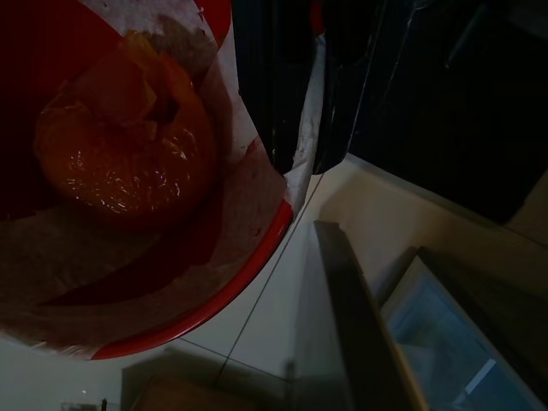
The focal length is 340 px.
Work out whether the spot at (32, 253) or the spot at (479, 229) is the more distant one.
The spot at (479, 229)
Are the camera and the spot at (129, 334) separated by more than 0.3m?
Nope
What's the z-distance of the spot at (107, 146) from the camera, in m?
Around 0.21m
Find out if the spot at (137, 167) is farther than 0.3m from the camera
Nope
